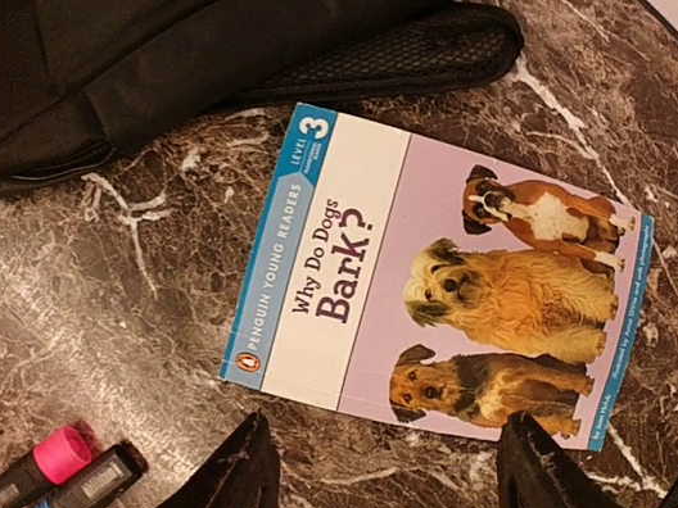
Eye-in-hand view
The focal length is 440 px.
Compared with the fingertips, the dog book at (438, 280) sits off to the side by 0.025 meters to the right.
The forward distance from the fingertips along the gripper's pointing direction to the dog book at (438, 280) is 0.126 meters.
